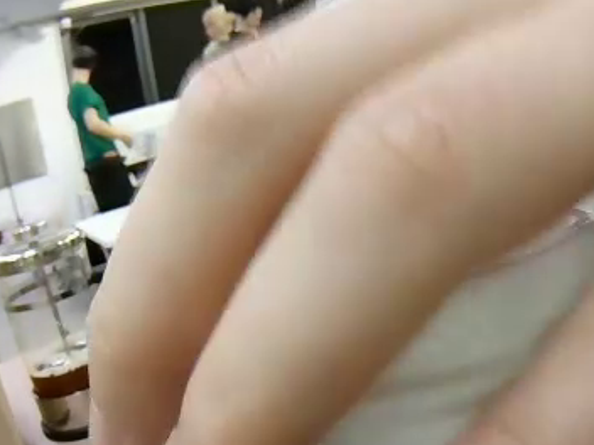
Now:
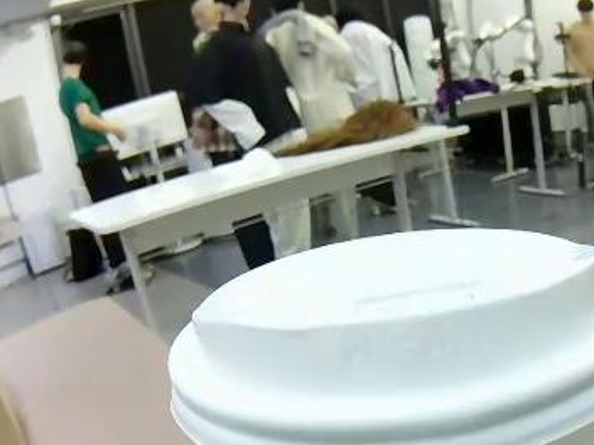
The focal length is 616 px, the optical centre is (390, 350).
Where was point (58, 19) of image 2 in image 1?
[68, 22]
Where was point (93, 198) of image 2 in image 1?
[99, 204]
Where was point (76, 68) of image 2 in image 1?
[85, 72]
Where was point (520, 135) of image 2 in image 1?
hidden
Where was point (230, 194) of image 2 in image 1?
hidden
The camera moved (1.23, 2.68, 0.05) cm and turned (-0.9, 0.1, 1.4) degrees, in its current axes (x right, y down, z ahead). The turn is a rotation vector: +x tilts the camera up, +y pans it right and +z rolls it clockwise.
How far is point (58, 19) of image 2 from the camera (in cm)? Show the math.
In image 1: (68, 22)
Lens distortion: too large to triangulate
Estimated depth: about 493.0 cm
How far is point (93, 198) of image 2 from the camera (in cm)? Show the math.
In image 1: (99, 204)
Lens distortion: too large to triangulate
Estimated depth: about 369.8 cm
